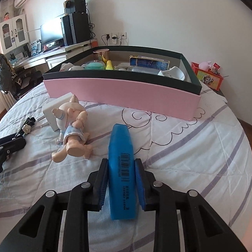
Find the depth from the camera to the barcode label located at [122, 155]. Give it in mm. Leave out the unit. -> 104
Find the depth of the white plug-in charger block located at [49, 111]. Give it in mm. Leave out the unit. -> 138
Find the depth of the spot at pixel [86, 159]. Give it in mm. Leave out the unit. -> 125
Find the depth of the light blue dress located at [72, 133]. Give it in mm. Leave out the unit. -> 107
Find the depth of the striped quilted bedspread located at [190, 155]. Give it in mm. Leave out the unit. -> 125
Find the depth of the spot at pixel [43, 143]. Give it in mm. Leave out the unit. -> 139
